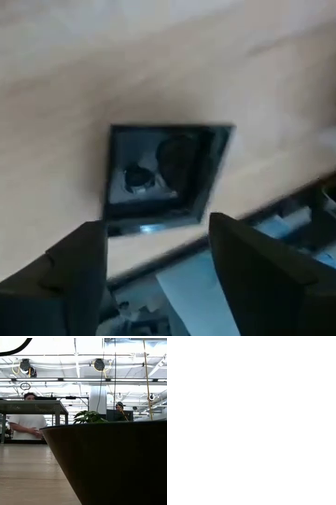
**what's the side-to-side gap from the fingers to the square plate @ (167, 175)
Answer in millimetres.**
10 to the right

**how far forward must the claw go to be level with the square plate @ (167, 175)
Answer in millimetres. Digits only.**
47

